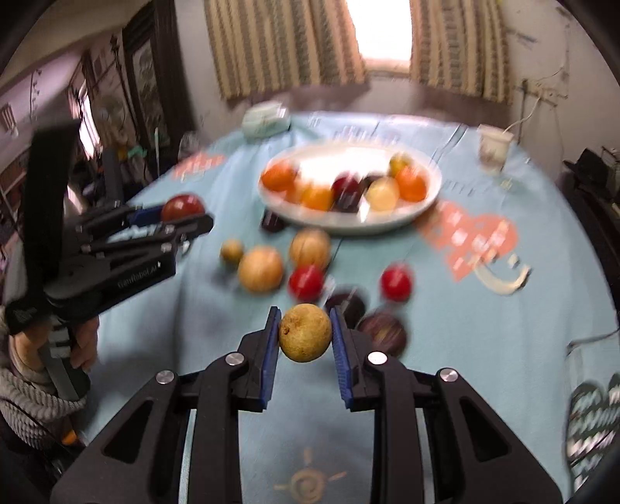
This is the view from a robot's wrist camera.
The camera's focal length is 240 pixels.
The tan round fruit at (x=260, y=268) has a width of 4.4 centimeters.
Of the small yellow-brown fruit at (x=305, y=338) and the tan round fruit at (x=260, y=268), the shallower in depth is the small yellow-brown fruit.
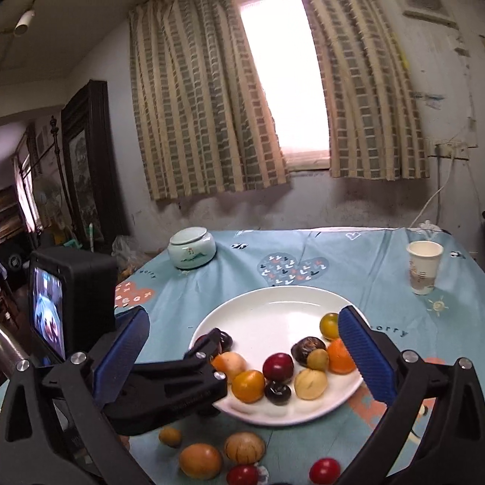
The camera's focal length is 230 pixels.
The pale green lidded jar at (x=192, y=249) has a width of 13.5 centimeters.
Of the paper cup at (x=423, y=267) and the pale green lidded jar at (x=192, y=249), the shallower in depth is the paper cup.
